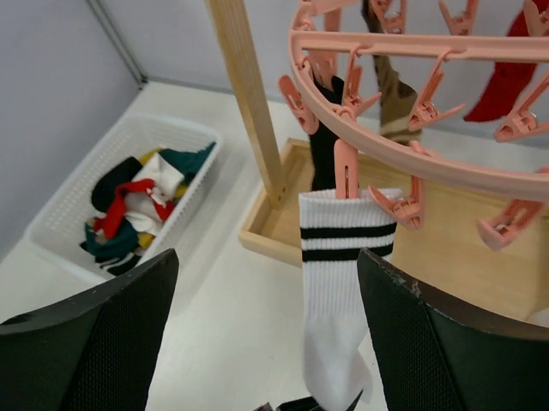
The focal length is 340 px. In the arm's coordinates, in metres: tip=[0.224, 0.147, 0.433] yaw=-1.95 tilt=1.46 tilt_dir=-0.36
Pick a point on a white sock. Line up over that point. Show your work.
White sock: pixel (338, 227)
Spot straight below the gripper: (314, 375)
Gap right in the picture ≈ 0.038 m
Gap up in the picture ≈ 0.054 m
Picture right, in the arm's axes = (cos(yaw), sin(yaw)) = (cos(-1.95), sin(-1.95)) = (-0.370, -0.929)
Picture up, in the arm's axes = (-sin(yaw), cos(yaw)) = (0.929, -0.370)
Move = gap right × picture right + gap up × picture up = 0.038 × (-0.370, -0.929) + 0.054 × (0.929, -0.370) = (0.036, -0.055) m
New position = tip + move = (0.224, 0.147) + (0.036, -0.055) = (0.260, 0.092) m
Length of the move = √(0.036² + (-0.055)²) = 0.066 m
Already lined up (within 0.02 m)? 0.066 ≥ 0.02, so no
